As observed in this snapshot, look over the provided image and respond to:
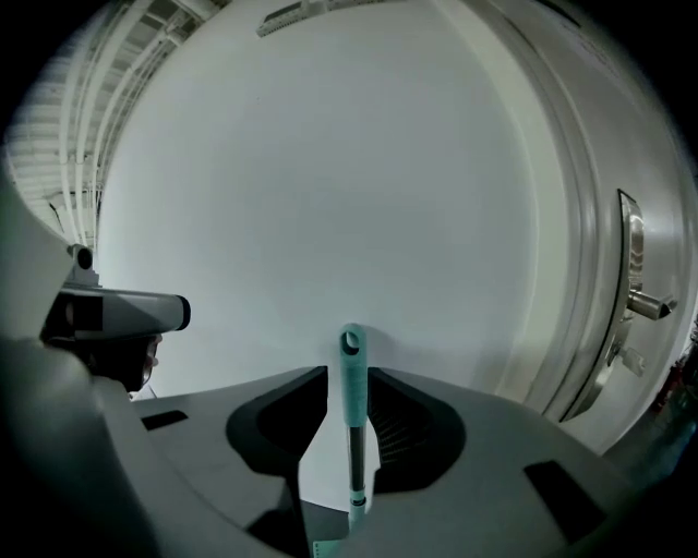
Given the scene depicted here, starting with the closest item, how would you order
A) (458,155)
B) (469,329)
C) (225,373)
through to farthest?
(458,155), (469,329), (225,373)

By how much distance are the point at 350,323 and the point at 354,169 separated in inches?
4.80

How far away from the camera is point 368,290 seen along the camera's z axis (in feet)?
0.414

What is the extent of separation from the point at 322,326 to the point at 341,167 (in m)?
0.132

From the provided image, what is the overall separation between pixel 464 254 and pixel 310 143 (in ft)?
0.498

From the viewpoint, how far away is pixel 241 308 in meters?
0.161

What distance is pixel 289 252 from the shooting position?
136 millimetres

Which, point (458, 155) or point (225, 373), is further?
point (225, 373)

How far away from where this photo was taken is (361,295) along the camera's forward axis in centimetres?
12.8

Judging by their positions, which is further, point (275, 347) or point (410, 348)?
point (275, 347)

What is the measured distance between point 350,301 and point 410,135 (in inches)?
5.45

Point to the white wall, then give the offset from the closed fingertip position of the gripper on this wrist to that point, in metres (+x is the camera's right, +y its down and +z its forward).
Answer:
[326,164], offset (-0.010, -0.146, 0.008)

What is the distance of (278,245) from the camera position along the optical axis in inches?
5.40

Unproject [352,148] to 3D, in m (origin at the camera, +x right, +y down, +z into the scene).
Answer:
(0.003, -0.103, 0.108)

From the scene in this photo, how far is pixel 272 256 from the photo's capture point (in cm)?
14.1

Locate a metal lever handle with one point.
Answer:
(640, 305)

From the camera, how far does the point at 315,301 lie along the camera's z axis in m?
0.138

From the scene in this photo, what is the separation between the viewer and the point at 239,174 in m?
0.134

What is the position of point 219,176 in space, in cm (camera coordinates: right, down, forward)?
(-14.6, -12.0, 14.0)
